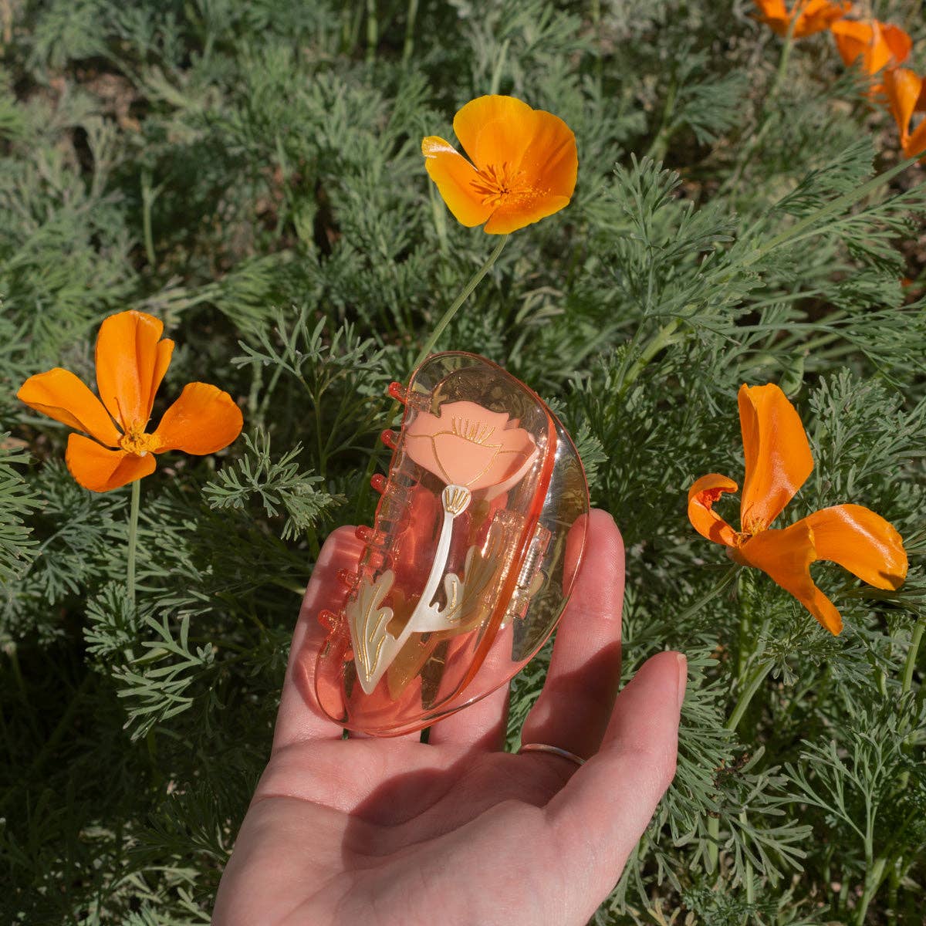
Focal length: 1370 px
The depth of the orange acrylic hair claw clip at [457, 552] is 38.7 cm.
The distance between the camera and the spot at [353, 758] comes out to 38.5 cm.
The camera sees the poppy petal at [769, 454] at a depth of 37.9 cm.
The spot at [346, 634] appears at a camera distance of 39.4 cm.
The depth of the spot at [512, 420] is 39.0 cm.
Measured point to point, the spot at [512, 420] and the orange acrylic hair claw clip at [457, 552] are 4.1 cm apart.
The actual distance between the spot at [338, 626] and the poppy petal at [769, 454] is close to 13.1 cm.
